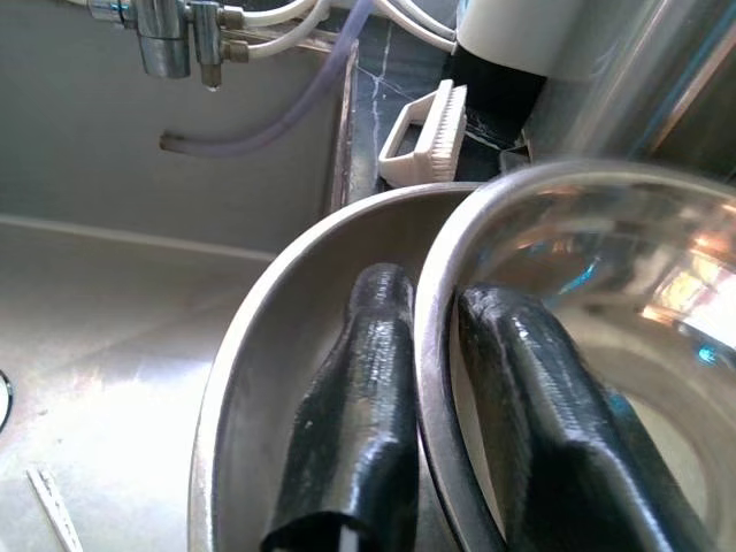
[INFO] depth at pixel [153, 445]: 13.7in
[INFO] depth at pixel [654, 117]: 6.7in
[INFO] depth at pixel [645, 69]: 6.7in
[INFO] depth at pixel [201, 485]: 3.4in
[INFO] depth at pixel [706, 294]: 5.4in
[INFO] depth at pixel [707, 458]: 5.2in
